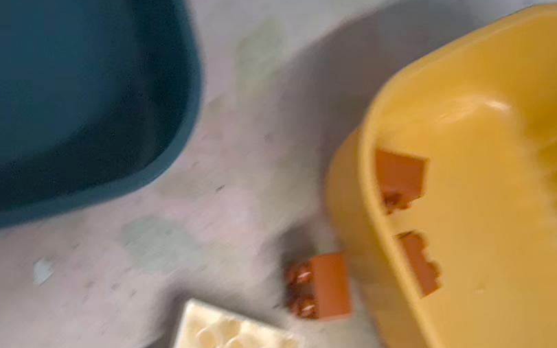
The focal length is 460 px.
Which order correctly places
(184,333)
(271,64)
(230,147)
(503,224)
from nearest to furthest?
1. (184,333)
2. (230,147)
3. (271,64)
4. (503,224)

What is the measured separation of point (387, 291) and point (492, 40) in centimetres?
12.9

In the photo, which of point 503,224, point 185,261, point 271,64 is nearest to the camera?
point 185,261

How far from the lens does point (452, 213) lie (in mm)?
308

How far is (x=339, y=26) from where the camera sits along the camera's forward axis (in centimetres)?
31.3

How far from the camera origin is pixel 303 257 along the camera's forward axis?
0.27 meters

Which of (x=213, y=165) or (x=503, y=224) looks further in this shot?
(x=503, y=224)

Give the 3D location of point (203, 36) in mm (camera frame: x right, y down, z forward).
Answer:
(-46, -72, 279)

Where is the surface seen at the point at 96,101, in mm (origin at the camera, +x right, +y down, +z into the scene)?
(-99, -36, 244)

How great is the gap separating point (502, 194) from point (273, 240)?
15.2cm

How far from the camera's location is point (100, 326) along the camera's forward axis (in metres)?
0.22

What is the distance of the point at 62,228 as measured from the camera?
227 millimetres

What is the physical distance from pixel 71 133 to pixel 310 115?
139 mm

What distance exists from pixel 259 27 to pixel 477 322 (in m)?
0.21

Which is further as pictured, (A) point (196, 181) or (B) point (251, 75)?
(B) point (251, 75)

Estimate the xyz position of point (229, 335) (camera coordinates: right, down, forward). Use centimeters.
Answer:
(-2.6, 7.8, 22.8)

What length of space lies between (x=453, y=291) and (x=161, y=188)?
0.18m

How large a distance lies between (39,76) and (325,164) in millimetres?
167

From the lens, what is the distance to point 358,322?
273 millimetres

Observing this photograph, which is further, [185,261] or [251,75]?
[251,75]

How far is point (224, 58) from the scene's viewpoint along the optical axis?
11.04 inches

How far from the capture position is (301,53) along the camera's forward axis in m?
0.30

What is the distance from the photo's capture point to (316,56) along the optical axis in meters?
0.30
